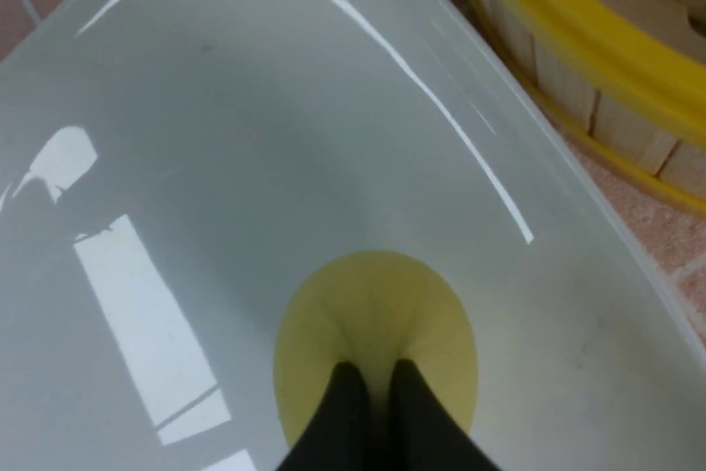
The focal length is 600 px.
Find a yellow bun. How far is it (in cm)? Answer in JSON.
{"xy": [374, 314], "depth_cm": 12.0}
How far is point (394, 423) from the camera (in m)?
0.094
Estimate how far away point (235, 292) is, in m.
0.195
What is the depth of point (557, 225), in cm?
15.3
